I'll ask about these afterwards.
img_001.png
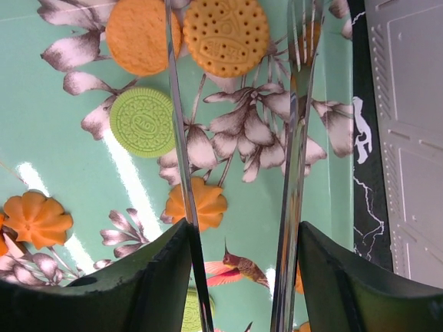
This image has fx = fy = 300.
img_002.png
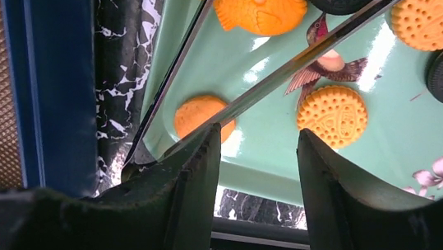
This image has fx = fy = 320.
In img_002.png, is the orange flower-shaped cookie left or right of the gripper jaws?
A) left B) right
B

